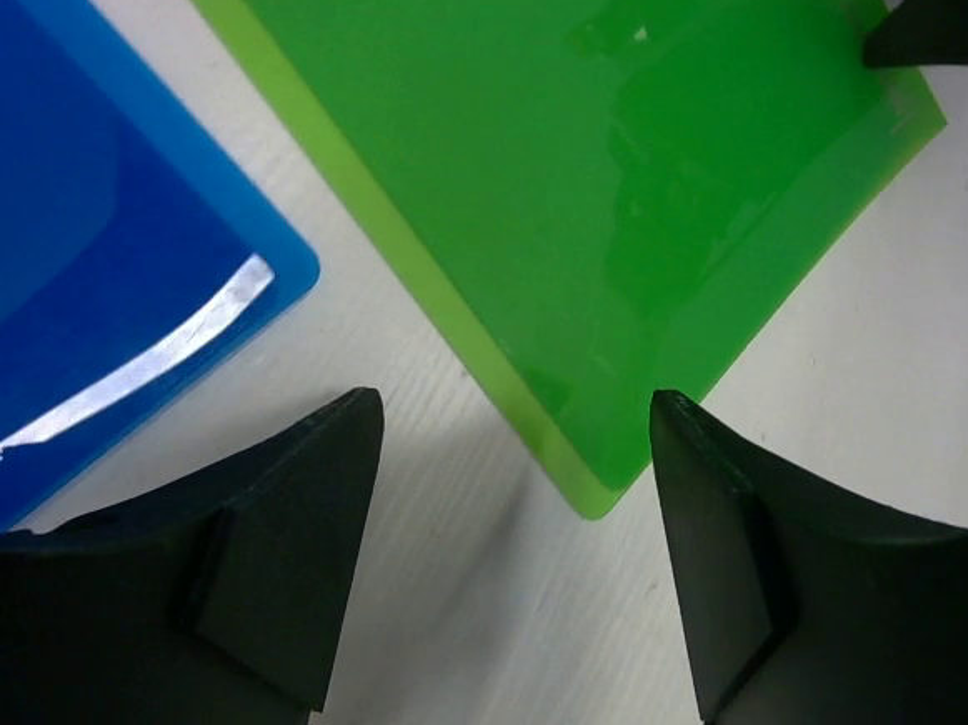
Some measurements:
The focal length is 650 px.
How far across, left or right, is the translucent green plastic folder located at x=602, y=137 from the jaws? Report lengths in centimetres.
Answer:
2.6cm to the right
hmm, the blue folder located at x=145, y=257... left of my hand or right?
Answer:
left
Tool tip moves 4cm along its heading. Still short of the translucent green plastic folder located at x=602, y=137 afterwards? (Y/N)
Answer:
Y
tcp to the blue folder located at x=145, y=257 along the approach axis, how far
Report lengths in centimetres.
Answer:
1.3cm
